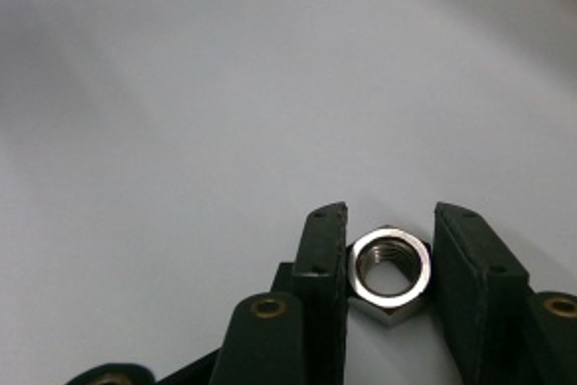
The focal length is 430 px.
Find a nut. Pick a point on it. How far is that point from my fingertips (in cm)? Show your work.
Where the fingertips would meet: at (388, 237), depth ≈ 11.2 cm
Nut: at (388, 245), depth ≈ 9.3 cm
Forward = object depth - fingertip depth = 9.3 - 11.2 = -1.9 cm
Right of the fingertips ≈ -0.2 cm
Down from the fingertips ≈ 0.1 cm
Total distance = sqrt(forward^2 + right^2 + down^2) = sqrt((-1.9)^2 + (-0.2)^2 + 0.1^2) = 1.9 cm
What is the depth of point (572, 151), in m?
0.125
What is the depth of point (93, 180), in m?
0.139
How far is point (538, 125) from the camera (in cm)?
13.1
